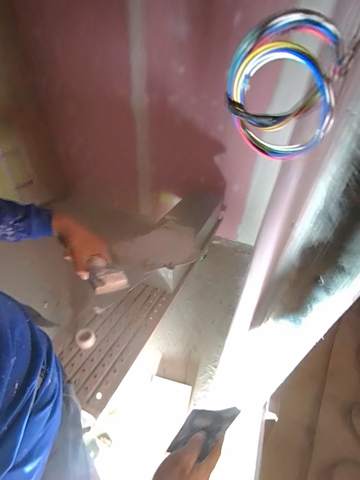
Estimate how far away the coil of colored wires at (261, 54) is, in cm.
25.0
